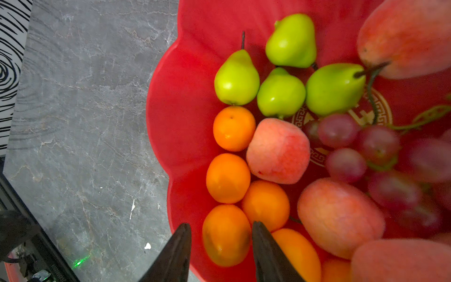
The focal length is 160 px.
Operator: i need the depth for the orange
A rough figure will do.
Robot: 9 cm
